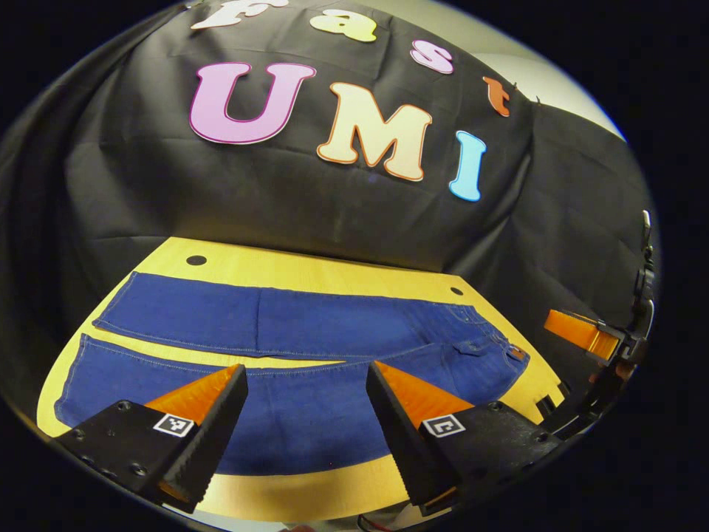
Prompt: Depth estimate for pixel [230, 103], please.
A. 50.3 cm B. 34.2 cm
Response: B

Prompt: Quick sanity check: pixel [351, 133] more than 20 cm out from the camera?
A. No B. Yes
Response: B

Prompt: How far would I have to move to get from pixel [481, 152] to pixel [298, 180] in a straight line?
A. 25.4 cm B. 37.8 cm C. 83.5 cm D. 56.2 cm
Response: D

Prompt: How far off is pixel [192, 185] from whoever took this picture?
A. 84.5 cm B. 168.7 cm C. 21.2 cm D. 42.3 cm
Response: D

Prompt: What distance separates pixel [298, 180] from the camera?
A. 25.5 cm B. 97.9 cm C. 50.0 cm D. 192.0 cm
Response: C

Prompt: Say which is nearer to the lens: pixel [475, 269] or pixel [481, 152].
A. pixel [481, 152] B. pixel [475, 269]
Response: A

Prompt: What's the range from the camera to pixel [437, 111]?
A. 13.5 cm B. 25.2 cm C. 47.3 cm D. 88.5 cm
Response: C

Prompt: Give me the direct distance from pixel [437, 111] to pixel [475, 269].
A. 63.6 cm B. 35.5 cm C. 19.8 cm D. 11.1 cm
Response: A

